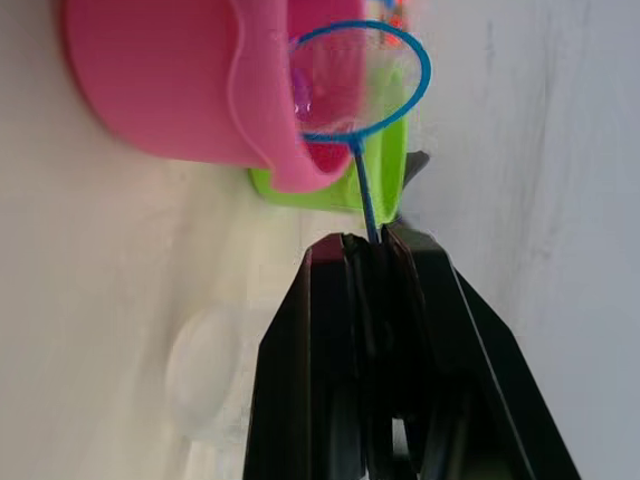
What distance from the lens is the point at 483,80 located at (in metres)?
0.706

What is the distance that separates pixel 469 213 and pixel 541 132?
0.172m

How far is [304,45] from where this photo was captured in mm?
153

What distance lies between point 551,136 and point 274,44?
0.681 m

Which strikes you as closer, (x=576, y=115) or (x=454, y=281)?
(x=454, y=281)

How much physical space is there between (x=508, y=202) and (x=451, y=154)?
12.6cm

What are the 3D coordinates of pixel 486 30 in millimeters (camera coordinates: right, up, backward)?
(267, 335, -689)

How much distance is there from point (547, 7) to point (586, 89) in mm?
140

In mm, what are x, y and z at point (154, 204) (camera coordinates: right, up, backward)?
(-87, 19, -232)

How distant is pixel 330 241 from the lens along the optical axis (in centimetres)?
8.2

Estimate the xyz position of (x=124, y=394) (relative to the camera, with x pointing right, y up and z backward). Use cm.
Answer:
(-9.9, -7.9, -22.2)

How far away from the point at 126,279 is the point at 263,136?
4.66 inches

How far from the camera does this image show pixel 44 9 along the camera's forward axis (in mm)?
158

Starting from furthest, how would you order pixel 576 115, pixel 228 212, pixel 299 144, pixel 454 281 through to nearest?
pixel 576 115 → pixel 228 212 → pixel 299 144 → pixel 454 281

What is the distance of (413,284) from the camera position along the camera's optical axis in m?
0.066

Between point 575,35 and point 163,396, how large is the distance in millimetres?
741

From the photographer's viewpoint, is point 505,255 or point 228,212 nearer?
point 228,212

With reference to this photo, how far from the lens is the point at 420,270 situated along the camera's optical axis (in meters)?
0.067

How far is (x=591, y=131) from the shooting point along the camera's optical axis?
0.665m

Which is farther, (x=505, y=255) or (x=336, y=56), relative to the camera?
(x=505, y=255)

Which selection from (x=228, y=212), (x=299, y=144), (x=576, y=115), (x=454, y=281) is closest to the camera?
(x=454, y=281)

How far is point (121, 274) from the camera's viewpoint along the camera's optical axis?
0.703ft

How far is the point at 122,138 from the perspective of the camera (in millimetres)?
200
